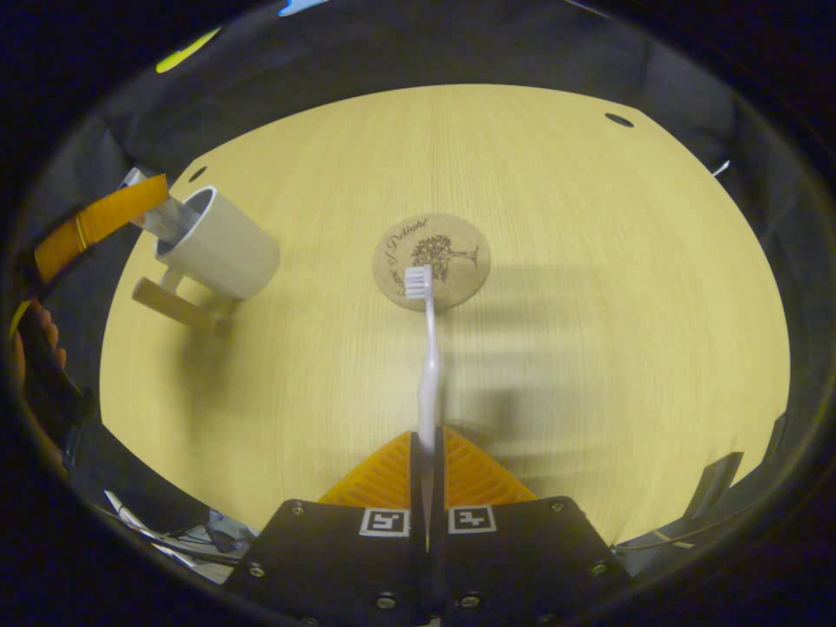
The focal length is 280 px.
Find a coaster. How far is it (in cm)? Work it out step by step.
Pixel: (434, 238)
Edges: (372, 264), (489, 259)
Size in the image = √((489 − 372)² + (264 − 259)²) = 117 px
Real size ≈ 9.2 cm
Depth = focal length × real size ÷ size in the image = 280 × 9.2 ÷ 117 = 22.0 cm
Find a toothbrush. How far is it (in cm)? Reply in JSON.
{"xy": [418, 275], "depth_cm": 15.7}
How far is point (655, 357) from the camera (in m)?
0.161
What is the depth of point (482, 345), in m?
0.188
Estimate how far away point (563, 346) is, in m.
0.178
